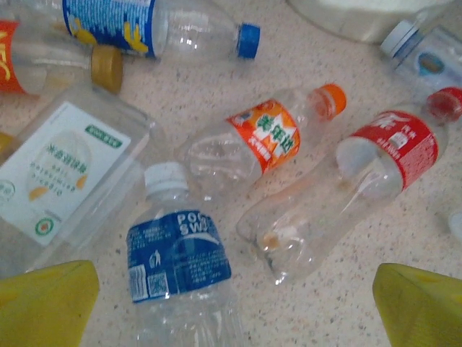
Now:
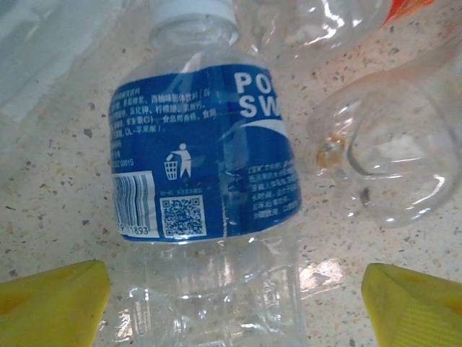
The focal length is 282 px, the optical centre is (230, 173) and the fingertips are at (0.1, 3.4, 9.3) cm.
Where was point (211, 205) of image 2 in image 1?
[170, 278]
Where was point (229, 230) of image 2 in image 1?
[180, 290]
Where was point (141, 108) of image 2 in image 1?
[138, 236]
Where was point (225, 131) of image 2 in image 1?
[174, 242]
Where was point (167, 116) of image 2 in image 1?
[150, 238]
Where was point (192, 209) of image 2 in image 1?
[161, 280]
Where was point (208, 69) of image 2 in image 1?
[166, 216]
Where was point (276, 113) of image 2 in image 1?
[200, 229]
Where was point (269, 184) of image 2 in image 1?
[199, 264]
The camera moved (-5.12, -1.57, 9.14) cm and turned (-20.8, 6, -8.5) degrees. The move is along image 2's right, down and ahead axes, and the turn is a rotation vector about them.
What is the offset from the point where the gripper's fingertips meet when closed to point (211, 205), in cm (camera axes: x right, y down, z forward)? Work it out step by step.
Match in image 1: (170, 278)
Lens distortion: small
Corrected for the turn = (170, 278) rotated by (20.8, -6, 8.5) degrees = (136, 161)
Shift in x = 136 - 211 = -75 px
Pixels from centre = 136 - 230 = -94 px
Depth = (focal length · move right - pixels from centre · move ahead) / shift = (282 · (-5.12) - (-94) · 9.14) / (-75) = (-1443.84 - (-859.16)) / (-75) = -584.68 / (-75) = 7.8 cm
Right of the camera = (x - centre x) · depth / focal length = (211 - 230) · 7.8 / 282 = -0.5 cm
Down from the camera = (y - centre y) · depth / focal length = (205 - 173) · 7.8 / 282 = 0.9 cm
Offset = (right, down, depth) - fingertips = (-0.5, 0.9, 7.8) - (0.1, 3.4, 9.3) = (-0.6, -2.5, -1.5) cm
Between the fingers? no
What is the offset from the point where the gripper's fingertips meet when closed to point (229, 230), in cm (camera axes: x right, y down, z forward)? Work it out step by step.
Match in image 1: (180, 290)
Lens distortion: small
Corrected for the turn = (180, 290) rotated by (20.8, -6, 8.5) degrees = (145, 173)
Shift in x = 145 - 229 = -84 px
Pixels from centre = 145 - 230 = -85 px
Depth = (focal length · move right - pixels from centre · move ahead) / shift = (282 · (-5.12) - (-85) · 9.14) / (-84) = (-1443.84 - (-776.9)) / (-84) = -666.94 / (-84) = 7.9 cm
Right of the camera = (x - centre x) · depth / focal length = (229 - 230) · 7.9 / 282 = 0.0 cm
Down from the camera = (y - centre y) · depth / focal length = (230 - 173) · 7.9 / 282 = 1.6 cm
Offset = (right, down, depth) - fingertips = (0.0, 1.6, 7.9) - (0.1, 3.4, 9.3) = (-0.1, -1.8, -1.4) cm
Between the fingers? no
